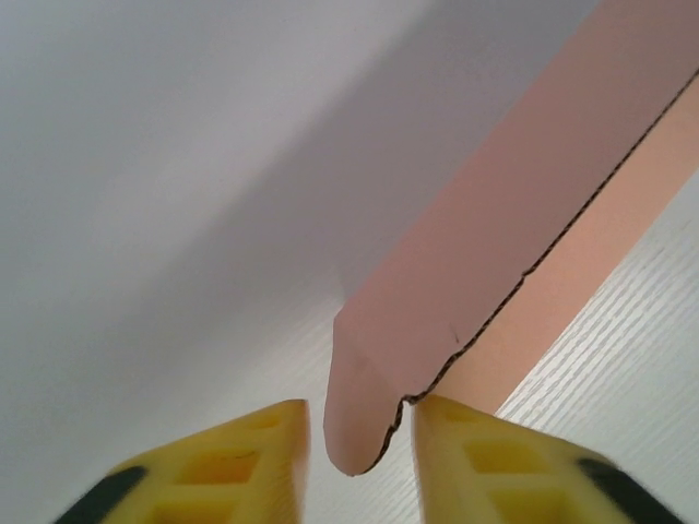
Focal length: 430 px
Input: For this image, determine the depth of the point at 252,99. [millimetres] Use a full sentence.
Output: From the lens, the point at 252,99 is about 213 mm away.
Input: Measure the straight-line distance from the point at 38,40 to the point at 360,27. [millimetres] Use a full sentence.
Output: The point at 360,27 lies at a distance from the point at 38,40 of about 164 mm.
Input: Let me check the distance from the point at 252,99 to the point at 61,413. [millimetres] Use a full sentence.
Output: The actual distance between the point at 252,99 and the point at 61,413 is close to 181 mm.
